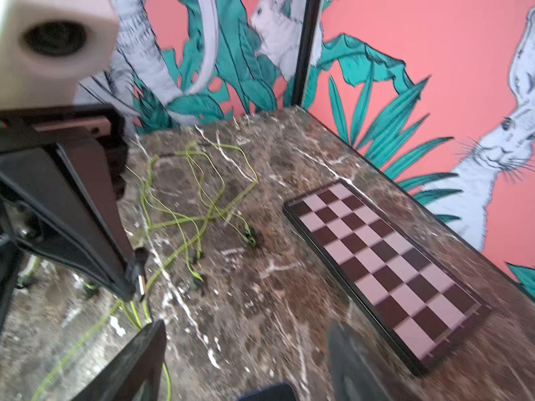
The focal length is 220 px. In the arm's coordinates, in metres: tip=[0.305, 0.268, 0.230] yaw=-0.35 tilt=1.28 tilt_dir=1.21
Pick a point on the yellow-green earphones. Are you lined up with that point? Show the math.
Yellow-green earphones: at (209, 217)
Spot straight below the gripper: below the picture
Gap right in the picture ≈ -0.060 m
Gap up in the picture ≈ 0.259 m
Picture right, in the arm's axes = (cos(yaw), sin(yaw)) = (cos(-0.35), sin(-0.35)) = (0.939, -0.343)
Picture up, in the arm's axes = (-sin(yaw), cos(yaw)) = (0.343, 0.939)
Move = gap right * picture right + gap up * picture up = -0.060 * (0.939, -0.343) + 0.259 * (0.343, 0.939) = (0.032, 0.264) m
Target = tip + move = (0.305, 0.268) + (0.032, 0.264) = (0.337, 0.532) m
Length of the move = sqrt(0.032^2 + 0.264^2) = 0.266 m
Lined up (within 0.02 m)? 0.266 >= 0.02, so no
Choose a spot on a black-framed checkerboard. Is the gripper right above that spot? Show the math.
Black-framed checkerboard: at (385, 267)
Spot straight below the gripper: below the picture
Gap right in the picture ≈ 0.212 m
Gap up in the picture ≈ 0.150 m
Picture right, in the arm's axes = (cos(yaw), sin(yaw)) = (cos(-0.35), sin(-0.35)) = (0.939, -0.343)
Picture up, in the arm's axes = (-sin(yaw), cos(yaw)) = (0.343, 0.939)
Move = gap right * picture right + gap up * picture up = 0.212 * (0.939, -0.343) + 0.150 * (0.343, 0.939) = (0.251, 0.068) m
Target = tip + move = (0.305, 0.268) + (0.251, 0.068) = (0.556, 0.336) m
Length of the move = sqrt(0.251^2 + 0.068^2) = 0.260 m
Lined up (within 0.02 m)? 0.260 >= 0.02, so no
